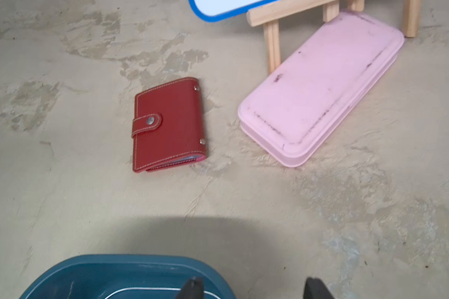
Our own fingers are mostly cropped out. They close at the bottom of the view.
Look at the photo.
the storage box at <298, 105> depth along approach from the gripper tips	19.4 centimetres.
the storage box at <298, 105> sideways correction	Right by 4.5 centimetres.
